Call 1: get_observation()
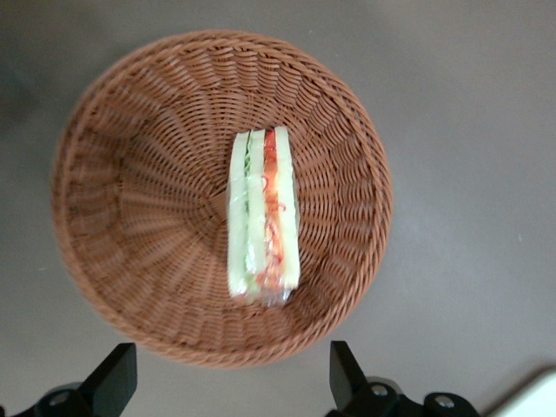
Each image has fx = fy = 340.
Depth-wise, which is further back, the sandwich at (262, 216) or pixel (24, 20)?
Pixel (24, 20).
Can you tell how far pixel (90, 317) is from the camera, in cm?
Around 34.8 cm.
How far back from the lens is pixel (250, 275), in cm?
Around 26.7 cm.
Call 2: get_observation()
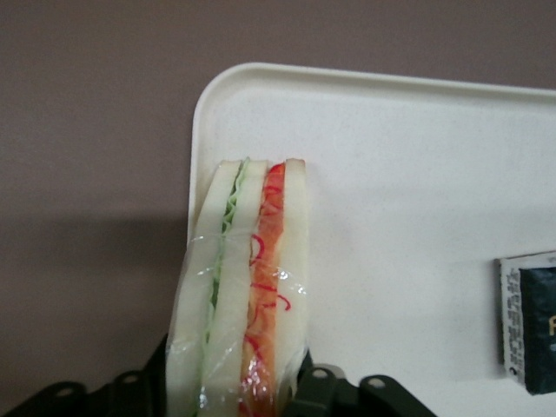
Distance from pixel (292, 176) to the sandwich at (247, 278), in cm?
Around 6.7 cm.
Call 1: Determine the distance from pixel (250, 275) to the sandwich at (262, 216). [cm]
Around 4.8 cm.
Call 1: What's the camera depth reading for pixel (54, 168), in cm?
Around 27.7 cm.
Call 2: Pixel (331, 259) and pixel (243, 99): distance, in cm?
Around 11.0 cm.
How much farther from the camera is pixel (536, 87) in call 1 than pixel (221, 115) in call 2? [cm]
14.3 cm.
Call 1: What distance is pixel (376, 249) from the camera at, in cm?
Around 29.8 cm.
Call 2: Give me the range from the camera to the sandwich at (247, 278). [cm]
Around 12.9 cm.
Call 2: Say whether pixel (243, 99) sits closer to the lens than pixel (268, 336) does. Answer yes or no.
No.
